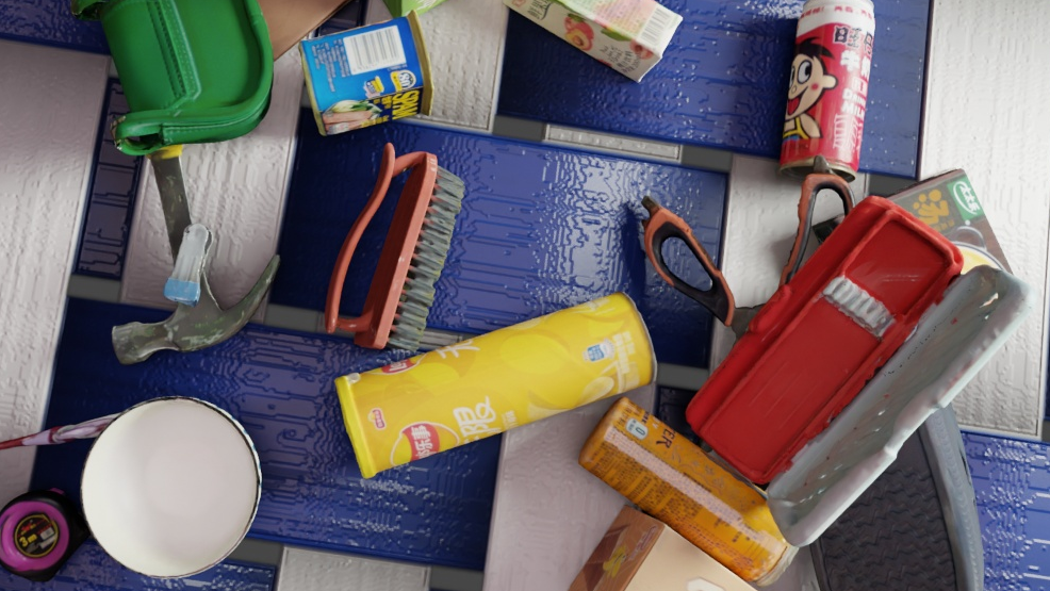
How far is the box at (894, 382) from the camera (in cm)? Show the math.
Opposite edges: (1021, 280), (783, 539)
Physical size parallel to the image plane: about 22.1 cm
Size in the image = sqrt((1021 - 783)^2 + (539 - 280)^2) = 352 px
Focal length: about 980 px
Distance from the camera = focal length * physical size / size in the image = 980 * 22.1 / 352 = 61.5 cm
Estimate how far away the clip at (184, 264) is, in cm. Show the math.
Opposite edges: (199, 224), (179, 303)
Physical size parallel to the image plane: about 5.7 cm
Size in the image = sqrt((199 - 179)^2 + (303 - 224)^2) = 81 px
Distance from the camera = focal length * physical size / size in the image = 980 * 5.7 / 81 = 69.0 cm
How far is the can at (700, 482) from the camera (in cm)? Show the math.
Opposite edges: (595, 427), (791, 563)
Physical size parallel to the image plane: about 16.3 cm
Size in the image = sqrt((791 - 595)^2 + (563 - 427)^2) = 239 px
Distance from the camera = focal length * physical size / size in the image = 980 * 16.3 / 239 = 66.8 cm
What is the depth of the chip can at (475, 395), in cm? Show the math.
Opposite edges: (346, 430), (647, 329)
Physical size parallel to the image plane: about 22.1 cm
Size in the image = sqrt((647 - 346)^2 + (430 - 329)^2) = 317 px
Distance from the camera = focal length * physical size / size in the image = 980 * 22.1 / 317 = 68.3 cm
